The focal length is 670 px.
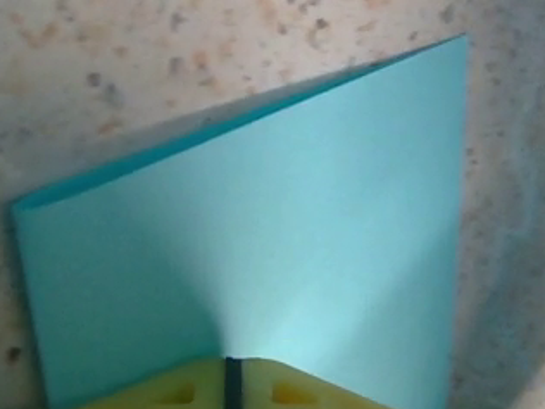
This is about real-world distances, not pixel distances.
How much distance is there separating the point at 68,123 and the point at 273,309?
4.6 cm

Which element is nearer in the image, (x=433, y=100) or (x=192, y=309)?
(x=192, y=309)

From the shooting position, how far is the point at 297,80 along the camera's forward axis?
97mm

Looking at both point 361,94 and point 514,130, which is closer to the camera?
point 361,94

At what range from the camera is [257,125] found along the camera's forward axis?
0.09 m

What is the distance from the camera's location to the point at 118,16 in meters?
0.07

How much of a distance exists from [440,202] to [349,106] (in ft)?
0.13

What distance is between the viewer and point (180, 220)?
8.4cm

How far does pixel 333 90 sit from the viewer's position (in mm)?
103

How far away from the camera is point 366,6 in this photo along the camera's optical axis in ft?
0.34

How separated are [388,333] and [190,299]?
58 mm

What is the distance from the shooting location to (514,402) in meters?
0.21

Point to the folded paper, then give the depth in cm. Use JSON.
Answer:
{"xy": [259, 237], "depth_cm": 9.6}

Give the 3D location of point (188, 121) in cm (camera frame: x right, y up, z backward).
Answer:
(-1.1, 1.0, -8.4)

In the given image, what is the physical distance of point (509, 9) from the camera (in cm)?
14.3

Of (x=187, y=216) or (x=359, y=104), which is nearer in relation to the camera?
(x=187, y=216)

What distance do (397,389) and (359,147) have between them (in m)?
0.06

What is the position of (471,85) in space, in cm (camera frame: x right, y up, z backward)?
(4.0, 2.4, -13.8)
